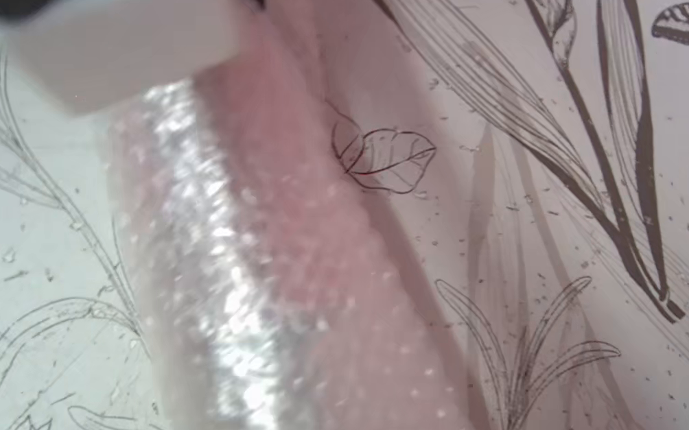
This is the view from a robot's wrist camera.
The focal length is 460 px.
[request] Who is nearer to the camera, the spot at column 44, row 169 or the spot at column 669, row 22?
A: the spot at column 44, row 169
B: the spot at column 669, row 22
[reply] A
[request] Who is nearer to the camera, the spot at column 462, row 260 or the spot at column 611, row 105?
A: the spot at column 611, row 105
B: the spot at column 462, row 260
[reply] B
[request] Who is nearer to the camera, the spot at column 18, row 146 or the spot at column 545, row 206?
A: the spot at column 545, row 206
B: the spot at column 18, row 146
[reply] B
[request] If I'm looking through this camera, how far away is the spot at column 508, row 364?
A: 0.306 metres
B: 0.189 metres
[reply] B
